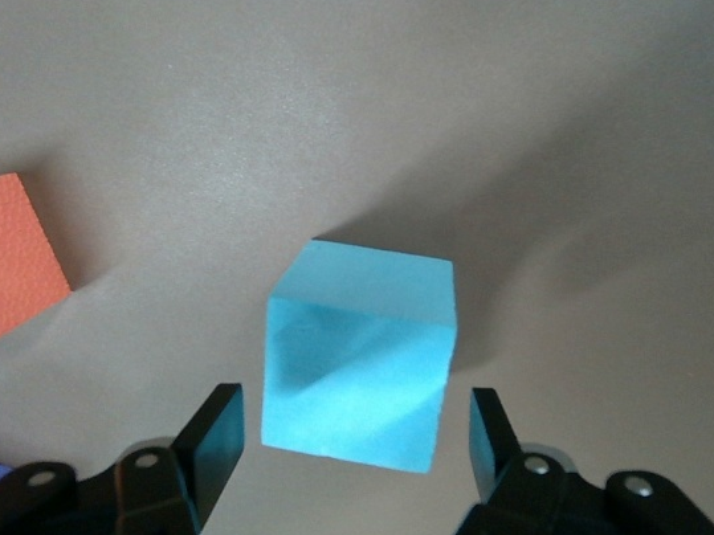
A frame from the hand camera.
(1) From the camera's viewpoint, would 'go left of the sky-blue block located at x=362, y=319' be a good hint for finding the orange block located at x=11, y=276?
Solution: yes
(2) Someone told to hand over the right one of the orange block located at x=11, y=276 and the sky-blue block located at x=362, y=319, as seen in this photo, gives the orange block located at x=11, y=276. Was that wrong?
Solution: yes
